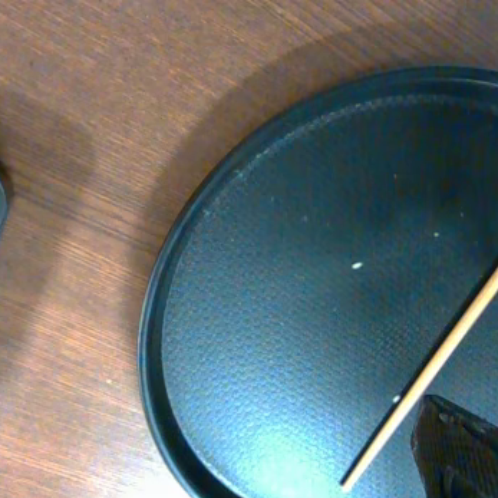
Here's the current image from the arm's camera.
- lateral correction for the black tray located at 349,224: right
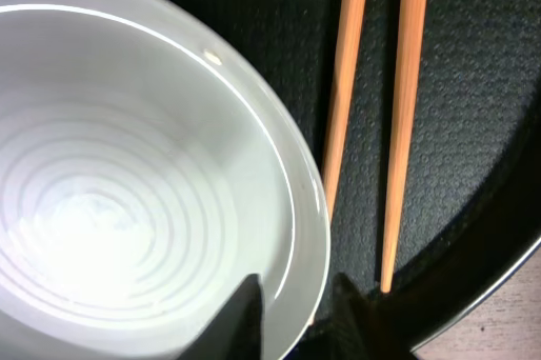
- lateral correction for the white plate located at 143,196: left
